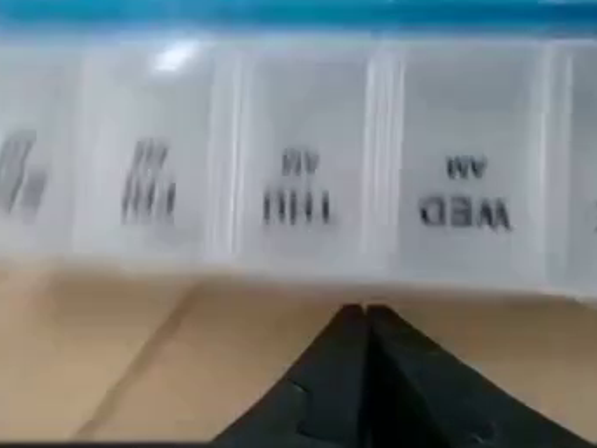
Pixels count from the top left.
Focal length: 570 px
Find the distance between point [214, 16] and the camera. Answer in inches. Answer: 4.4
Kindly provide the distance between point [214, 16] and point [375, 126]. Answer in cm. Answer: 3.9
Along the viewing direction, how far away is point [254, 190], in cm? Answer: 10.9
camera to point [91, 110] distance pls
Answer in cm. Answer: 11.7
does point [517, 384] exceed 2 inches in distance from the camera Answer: Yep.
